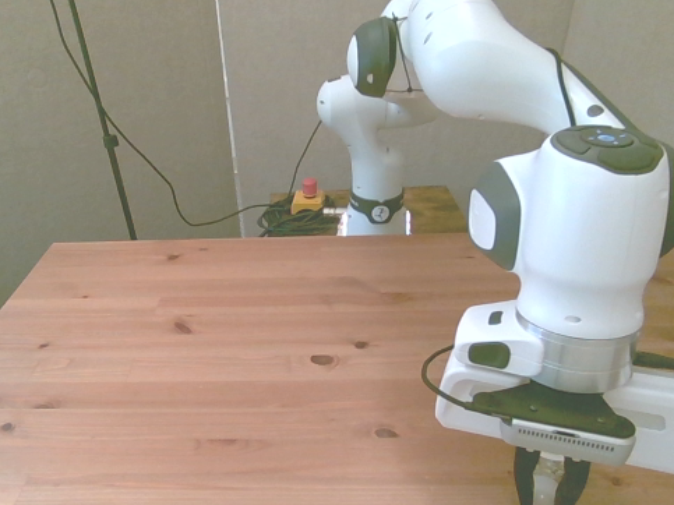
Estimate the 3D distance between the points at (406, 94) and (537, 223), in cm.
44.4
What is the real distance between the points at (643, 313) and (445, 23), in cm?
36.1
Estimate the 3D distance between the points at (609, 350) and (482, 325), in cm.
9.1
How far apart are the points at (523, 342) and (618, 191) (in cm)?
12.5
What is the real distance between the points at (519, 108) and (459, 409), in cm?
32.2
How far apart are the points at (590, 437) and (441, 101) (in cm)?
37.1
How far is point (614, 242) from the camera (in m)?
0.349
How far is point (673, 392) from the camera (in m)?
0.398
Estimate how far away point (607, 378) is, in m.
0.392
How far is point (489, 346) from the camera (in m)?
0.423
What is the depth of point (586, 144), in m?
0.354
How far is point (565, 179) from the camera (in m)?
0.356
